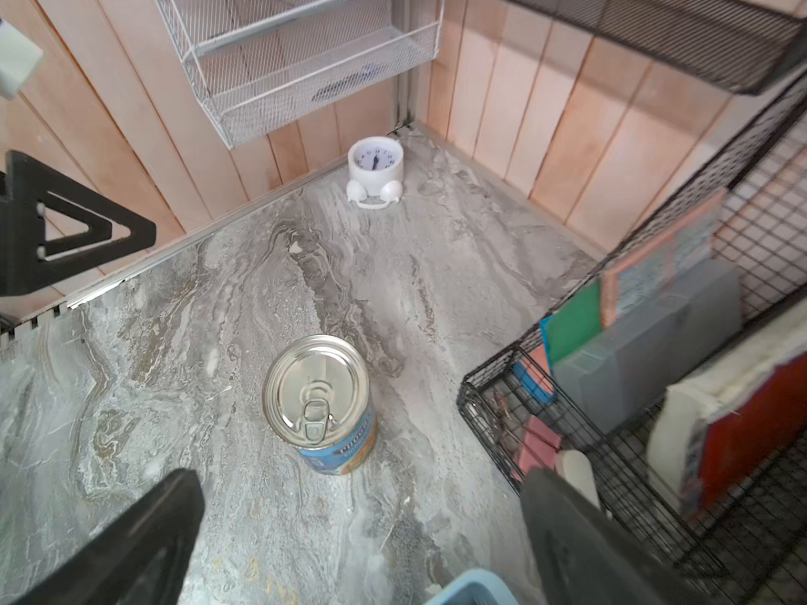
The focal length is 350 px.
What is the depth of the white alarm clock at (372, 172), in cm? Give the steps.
Real span ≈ 8.2 cm
Endpoints: (349, 172), (403, 172)
Span in pixels = 403 - 349 = 54 px
Depth = focal length · real span / span in pixels = 350 · 8.2 / 54 = 53.1 cm
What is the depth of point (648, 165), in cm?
41.4
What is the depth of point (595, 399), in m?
0.300
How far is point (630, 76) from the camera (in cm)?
39.6
